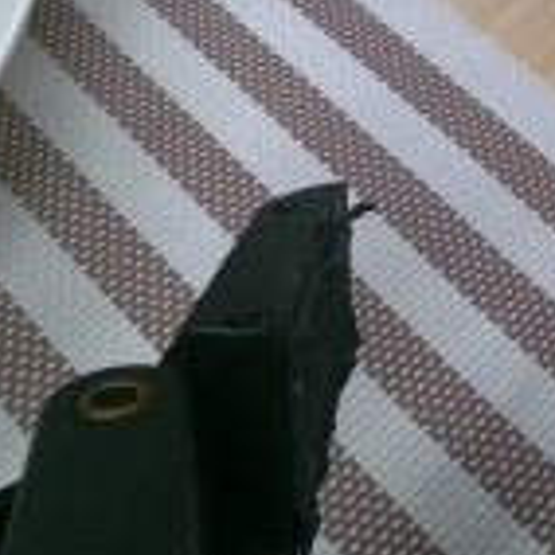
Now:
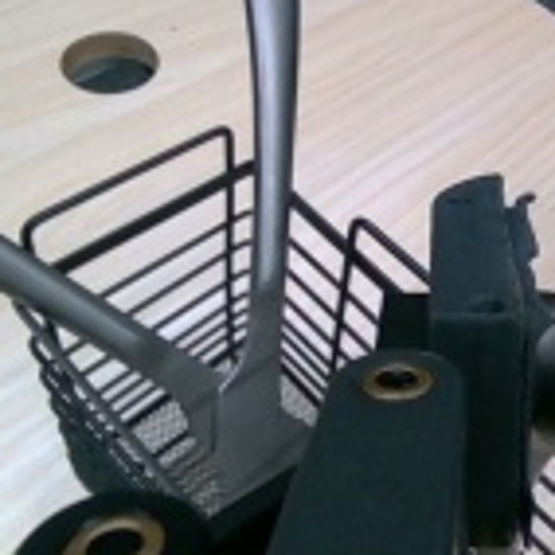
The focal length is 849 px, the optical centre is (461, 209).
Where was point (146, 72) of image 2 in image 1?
out of view
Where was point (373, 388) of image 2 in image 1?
on the gripper
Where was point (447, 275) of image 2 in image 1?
on the gripper
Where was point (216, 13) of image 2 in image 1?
out of view
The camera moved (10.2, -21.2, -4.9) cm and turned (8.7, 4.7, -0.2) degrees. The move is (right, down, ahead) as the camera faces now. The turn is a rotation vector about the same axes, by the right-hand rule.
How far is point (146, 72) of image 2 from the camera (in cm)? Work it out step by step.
Same point in image 1: out of view, so can't triangulate
Estimated depth ≈ 45.6 cm
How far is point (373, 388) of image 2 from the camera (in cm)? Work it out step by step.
Same point in image 1: it moves with the camera, so can't triangulate
Estimated depth ≈ 7.0 cm
